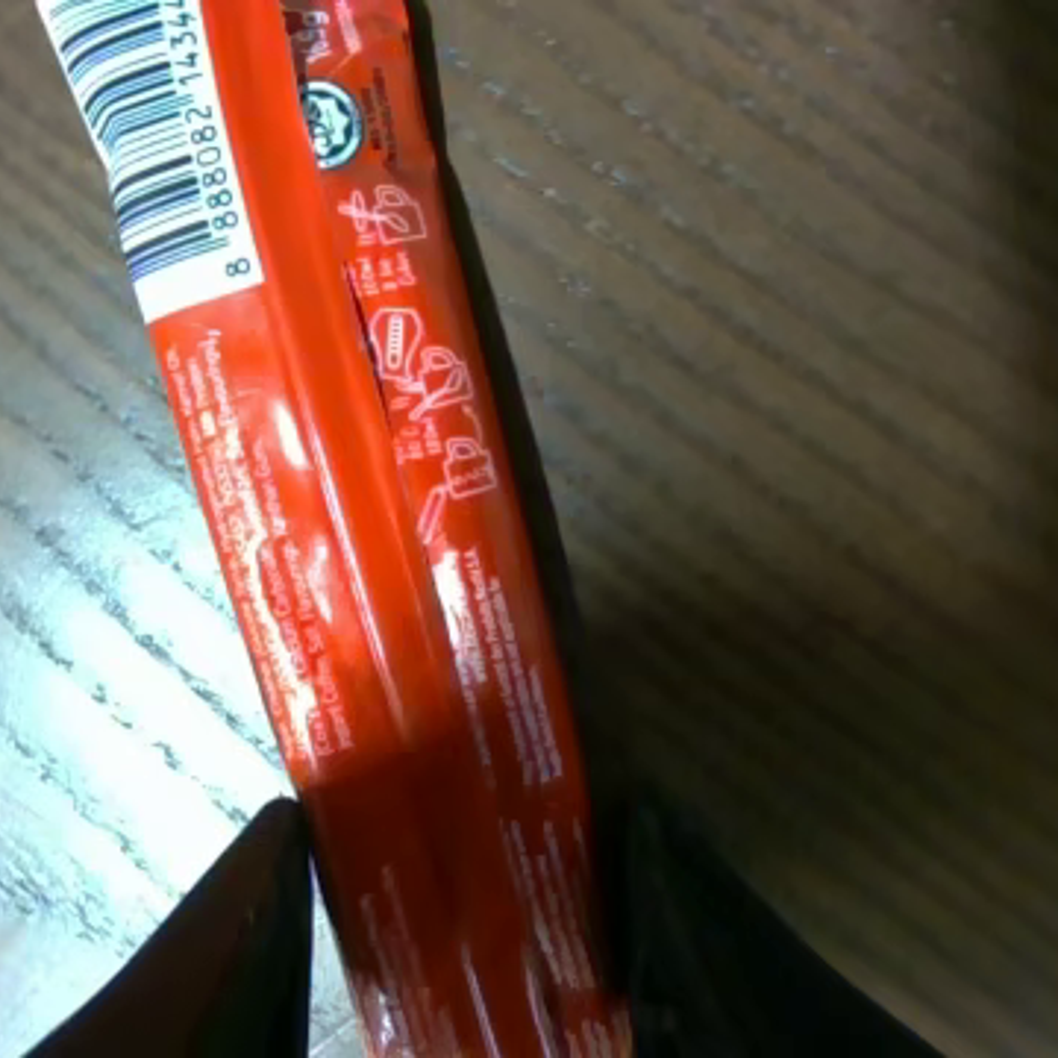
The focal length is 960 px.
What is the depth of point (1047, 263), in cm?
8.3
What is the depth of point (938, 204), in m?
0.084
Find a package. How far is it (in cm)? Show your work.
Location: (251, 104)
Edges: (222, 561), (508, 471)
Span in pixels = √((508 - 222)² + (561 - 471)²) = 300 px
Physical span ≈ 2.7 cm
Distance from the camera = focal length · physical span / span in pixels = 960 · 2.7 / 300 = 8.6 cm
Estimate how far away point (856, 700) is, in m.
0.091
